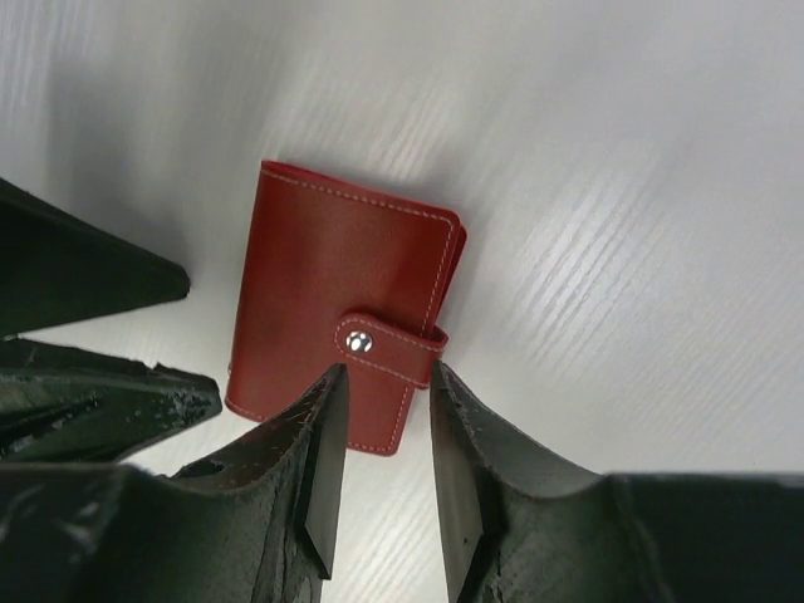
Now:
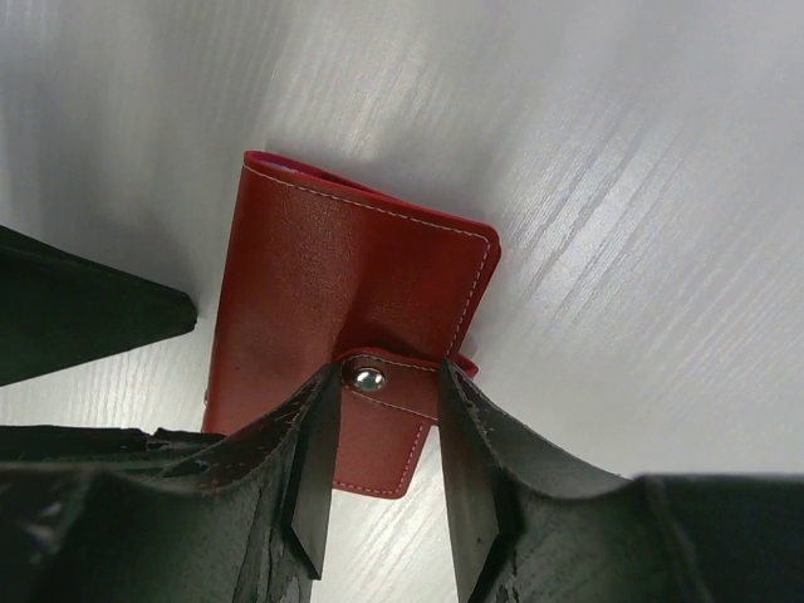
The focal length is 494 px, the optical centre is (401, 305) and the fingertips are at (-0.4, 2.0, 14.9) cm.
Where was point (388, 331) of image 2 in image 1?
[375, 297]
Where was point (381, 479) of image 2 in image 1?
[374, 436]
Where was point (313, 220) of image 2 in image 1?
[315, 212]
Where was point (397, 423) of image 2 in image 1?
[386, 384]
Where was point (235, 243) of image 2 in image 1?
[254, 234]
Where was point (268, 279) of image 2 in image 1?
[278, 263]
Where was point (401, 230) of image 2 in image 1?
[383, 216]
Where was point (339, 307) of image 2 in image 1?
[335, 276]
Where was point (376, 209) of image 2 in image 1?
[361, 199]
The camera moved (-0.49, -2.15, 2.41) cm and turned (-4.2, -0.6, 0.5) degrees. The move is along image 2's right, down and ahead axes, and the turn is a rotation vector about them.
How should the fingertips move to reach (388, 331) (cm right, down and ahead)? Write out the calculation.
Same point in image 1: (375, 297)
Lens distortion: small
Without the rotation = (375, 297) rotated by (4.2, 0.6, -0.5) degrees = (380, 261)
Parallax in y = 261 - 331 = -70 px
Pixels from centre = 261 - 305 = -44 px
Depth = (focal length * move down - pixels from centre * move ahead) / parallax = (494 * (-2.15) - (-44) * 2.41) / (-70) = (-1062.1 - (-106.04)) / (-70) = -956.06 / (-70) = 13.7 cm
Right of the camera = (x - centre x) * depth / focal length = (388 - 401) * 13.7 / 494 = -0.4 cm
Down from the camera = (y - centre y) * depth / focal length = (331 - 305) * 13.7 / 494 = 0.7 cm
Offset = (right, down, depth) - fingertips = (-0.4, 0.7, 13.7) - (-0.4, 2.0, 14.9) = (0.0, -1.3, -1.2) cm
Between the fingers? no
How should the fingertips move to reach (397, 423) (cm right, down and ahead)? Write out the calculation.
Same point in image 1: (386, 384)
Lens distortion: small
Without the rotation = (386, 384) rotated by (4.2, 0.6, -0.5) degrees = (392, 347)
Parallax in y = 347 - 423 = -76 px
Pixels from centre = 347 - 305 = 42 px
Depth = (focal length * move down - pixels from centre * move ahead) / parallax = (494 * (-2.15) - 42 * 2.41) / (-76) = (-1062.1 - 101.22) / (-76) = -1163.32 / (-76) = 15.3 cm
Right of the camera = (x - centre x) * depth / focal length = (397 - 401) * 15.3 / 494 = -0.1 cm
Down from the camera = (y - centre y) * depth / focal length = (423 - 305) * 15.3 / 494 = 3.7 cm
Offset = (right, down, depth) - fingertips = (-0.1, 3.7, 15.3) - (-0.4, 2.0, 14.9) = (0.3, 1.7, 0.4) cm
Between the fingers? maybe
